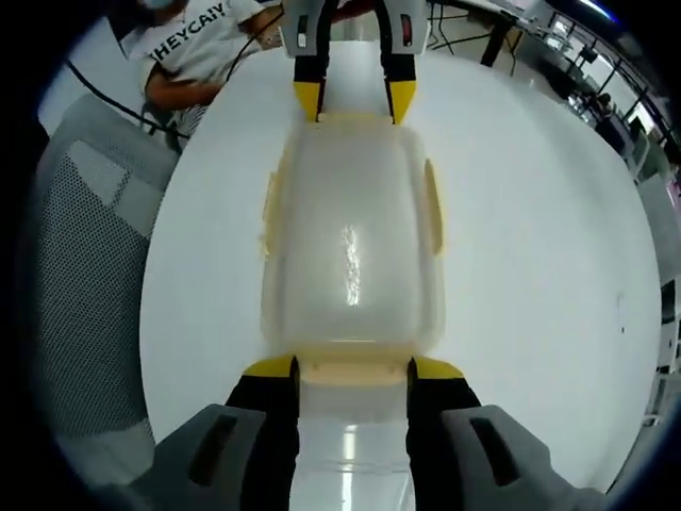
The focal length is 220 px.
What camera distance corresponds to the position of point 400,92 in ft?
0.438

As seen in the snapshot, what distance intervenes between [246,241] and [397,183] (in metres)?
0.118

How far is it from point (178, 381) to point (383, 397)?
16.2cm

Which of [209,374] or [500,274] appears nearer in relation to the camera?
[209,374]

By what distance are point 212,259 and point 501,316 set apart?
227mm

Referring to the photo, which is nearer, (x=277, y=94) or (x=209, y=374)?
(x=209, y=374)

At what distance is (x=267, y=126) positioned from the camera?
0.619 feet

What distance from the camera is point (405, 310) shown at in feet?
0.410

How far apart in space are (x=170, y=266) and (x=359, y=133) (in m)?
0.201

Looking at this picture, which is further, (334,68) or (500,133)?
(334,68)

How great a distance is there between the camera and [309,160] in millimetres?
154

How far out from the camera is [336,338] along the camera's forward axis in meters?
0.121

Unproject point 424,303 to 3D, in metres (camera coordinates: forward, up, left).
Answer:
(0.129, -0.027, -0.046)

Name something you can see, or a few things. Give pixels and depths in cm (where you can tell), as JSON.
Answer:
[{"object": "seated person", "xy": [197, 44]}, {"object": "container", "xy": [351, 244], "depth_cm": 13.4}, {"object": "chair", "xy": [85, 244]}]

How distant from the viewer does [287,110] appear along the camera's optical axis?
0.195 meters

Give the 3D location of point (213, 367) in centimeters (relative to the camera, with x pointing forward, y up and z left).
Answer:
(12.9, -8.0, 9.9)

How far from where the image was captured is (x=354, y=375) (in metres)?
0.114

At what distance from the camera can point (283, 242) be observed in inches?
5.37
